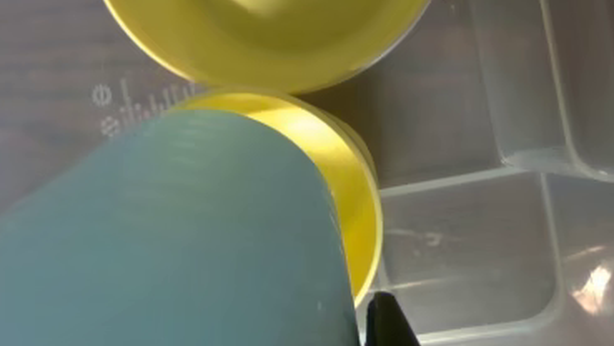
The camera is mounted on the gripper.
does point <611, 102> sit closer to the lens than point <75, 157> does Yes.
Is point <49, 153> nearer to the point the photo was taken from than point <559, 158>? No.
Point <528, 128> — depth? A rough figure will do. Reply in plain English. Roughly 0.22 meters from the viewpoint.
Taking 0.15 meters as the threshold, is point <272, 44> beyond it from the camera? Yes.
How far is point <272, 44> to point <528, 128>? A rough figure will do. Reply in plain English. Around 0.11 meters, point to point.
